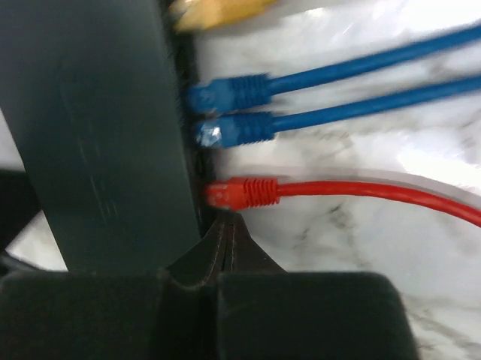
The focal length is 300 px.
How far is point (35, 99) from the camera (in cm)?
13.5
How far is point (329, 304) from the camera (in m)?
0.03
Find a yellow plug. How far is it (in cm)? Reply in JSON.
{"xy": [192, 14], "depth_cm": 10.9}
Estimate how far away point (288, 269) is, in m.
0.16
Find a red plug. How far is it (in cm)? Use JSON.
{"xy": [236, 194], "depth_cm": 12.8}
